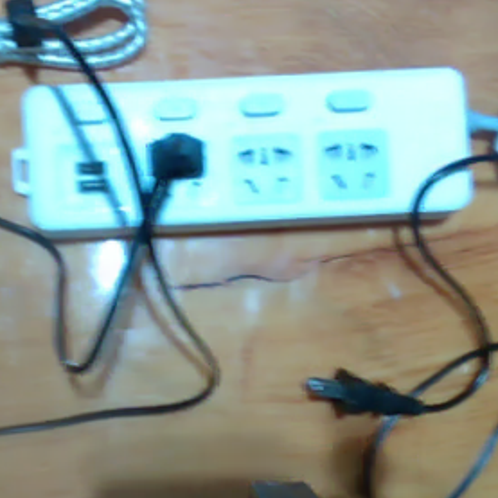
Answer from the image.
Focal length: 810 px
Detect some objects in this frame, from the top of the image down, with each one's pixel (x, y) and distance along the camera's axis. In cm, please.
white power strip: [355, 146], 39.3 cm
black power plug: [177, 155], 37.9 cm
black power plug: [347, 392], 40.4 cm

